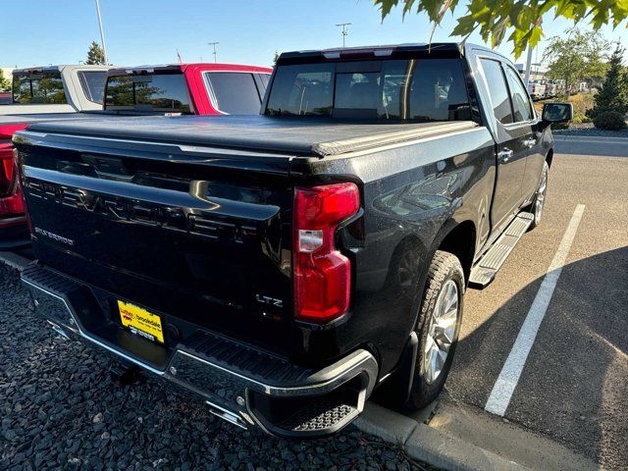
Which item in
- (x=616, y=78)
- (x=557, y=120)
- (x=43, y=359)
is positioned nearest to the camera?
(x=43, y=359)

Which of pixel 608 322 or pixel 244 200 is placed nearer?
pixel 244 200

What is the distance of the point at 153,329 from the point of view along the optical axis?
7.28 ft

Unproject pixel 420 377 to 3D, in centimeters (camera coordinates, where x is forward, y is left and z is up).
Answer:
(240, -55, -74)

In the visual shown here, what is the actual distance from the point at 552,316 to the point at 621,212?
424cm

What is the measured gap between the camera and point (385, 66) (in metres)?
3.48

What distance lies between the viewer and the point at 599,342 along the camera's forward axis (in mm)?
3318

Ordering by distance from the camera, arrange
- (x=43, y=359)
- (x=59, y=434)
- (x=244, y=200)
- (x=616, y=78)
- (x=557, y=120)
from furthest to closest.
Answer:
1. (x=616, y=78)
2. (x=557, y=120)
3. (x=43, y=359)
4. (x=59, y=434)
5. (x=244, y=200)

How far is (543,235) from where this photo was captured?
19.0ft

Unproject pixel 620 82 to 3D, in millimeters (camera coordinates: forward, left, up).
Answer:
(22281, -14744, 7336)

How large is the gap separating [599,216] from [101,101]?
846cm

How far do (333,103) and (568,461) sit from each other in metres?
2.88

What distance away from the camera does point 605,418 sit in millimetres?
2586

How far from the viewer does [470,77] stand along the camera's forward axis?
323cm

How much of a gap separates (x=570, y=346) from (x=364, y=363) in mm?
2150

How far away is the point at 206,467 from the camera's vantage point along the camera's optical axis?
229 cm

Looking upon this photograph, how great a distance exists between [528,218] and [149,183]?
165 inches

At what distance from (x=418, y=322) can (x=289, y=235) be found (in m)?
0.97

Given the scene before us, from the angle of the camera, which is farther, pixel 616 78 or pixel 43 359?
pixel 616 78

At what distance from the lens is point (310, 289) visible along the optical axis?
5.53 feet

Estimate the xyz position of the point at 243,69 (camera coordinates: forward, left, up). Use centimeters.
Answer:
(628, 95, 225)

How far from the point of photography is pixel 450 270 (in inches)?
97.4
